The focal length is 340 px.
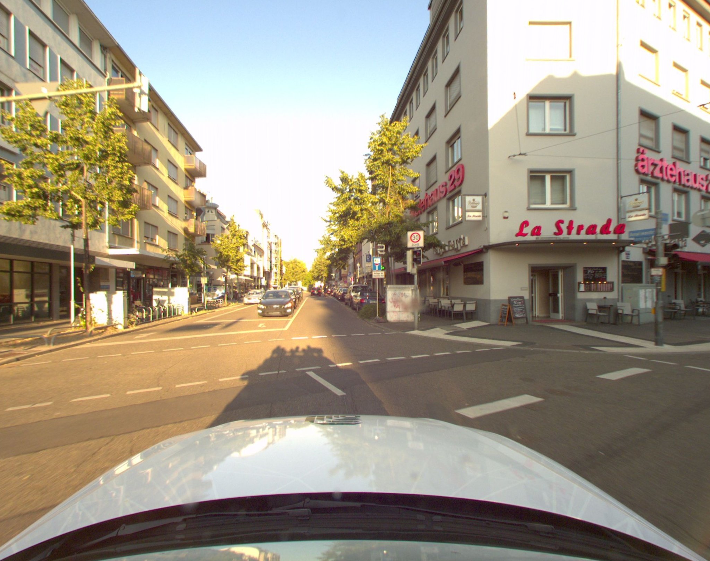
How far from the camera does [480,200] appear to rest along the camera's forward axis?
14.8m

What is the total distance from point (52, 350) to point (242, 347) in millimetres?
5320

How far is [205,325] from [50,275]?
8.42m

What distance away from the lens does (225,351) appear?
7966mm

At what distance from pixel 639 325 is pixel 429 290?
1116cm

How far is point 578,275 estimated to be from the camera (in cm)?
1485

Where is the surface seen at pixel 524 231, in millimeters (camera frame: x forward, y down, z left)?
(13467, -1831, -6371)

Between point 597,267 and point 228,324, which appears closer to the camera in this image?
point 228,324

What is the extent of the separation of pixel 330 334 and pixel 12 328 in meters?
13.4

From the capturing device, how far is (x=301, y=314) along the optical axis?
18.7m

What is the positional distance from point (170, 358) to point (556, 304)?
16.7m

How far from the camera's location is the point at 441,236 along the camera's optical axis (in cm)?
1999

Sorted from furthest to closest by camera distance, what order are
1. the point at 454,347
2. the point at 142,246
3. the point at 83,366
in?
the point at 142,246 → the point at 454,347 → the point at 83,366

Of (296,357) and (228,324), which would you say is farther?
(228,324)

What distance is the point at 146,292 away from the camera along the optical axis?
78.4ft

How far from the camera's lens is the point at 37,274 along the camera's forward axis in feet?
46.3

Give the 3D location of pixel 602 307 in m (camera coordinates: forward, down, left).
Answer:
(14.87, 1.13, -10.13)

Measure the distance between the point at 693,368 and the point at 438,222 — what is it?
1478 cm

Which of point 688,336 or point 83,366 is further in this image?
point 688,336

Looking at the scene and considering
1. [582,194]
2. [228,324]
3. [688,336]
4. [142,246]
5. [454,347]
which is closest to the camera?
[454,347]

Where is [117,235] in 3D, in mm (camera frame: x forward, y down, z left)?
(20334, -2836, 15147)

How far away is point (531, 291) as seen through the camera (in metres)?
17.2

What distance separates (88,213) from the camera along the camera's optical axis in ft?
39.5
